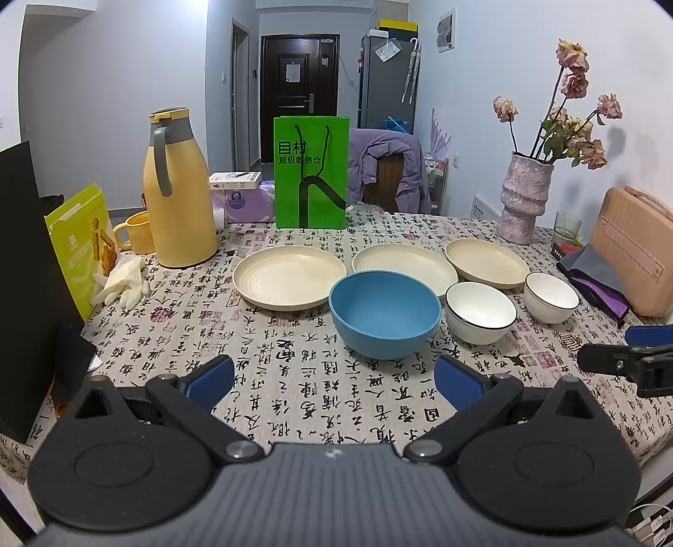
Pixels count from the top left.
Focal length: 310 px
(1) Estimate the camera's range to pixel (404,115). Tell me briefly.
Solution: 291.7 centimeters from the camera.
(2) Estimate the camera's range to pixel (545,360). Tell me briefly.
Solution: 41.1 centimeters from the camera.
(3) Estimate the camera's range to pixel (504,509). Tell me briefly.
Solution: 3.8 centimeters from the camera.
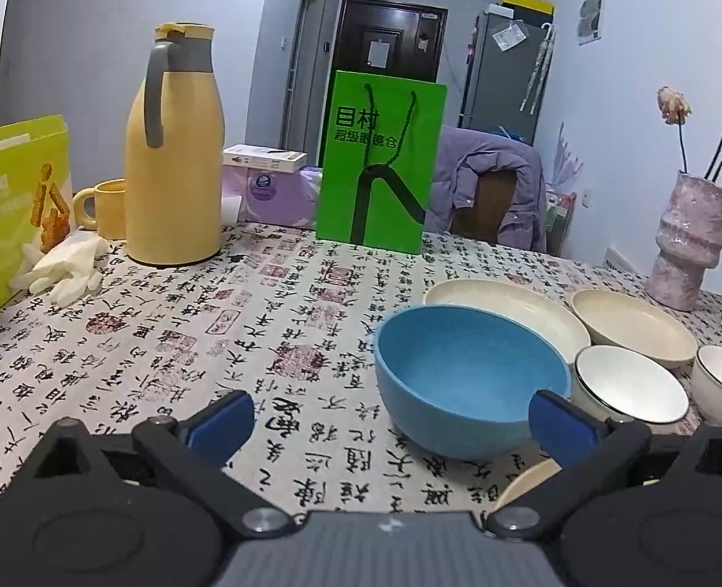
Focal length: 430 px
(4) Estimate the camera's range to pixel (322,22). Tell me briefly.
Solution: 381.8 centimeters from the camera.
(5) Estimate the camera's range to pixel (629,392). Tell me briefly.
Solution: 34.8 centimeters from the camera.
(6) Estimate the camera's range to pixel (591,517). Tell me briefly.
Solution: 5.4 centimeters from the camera.
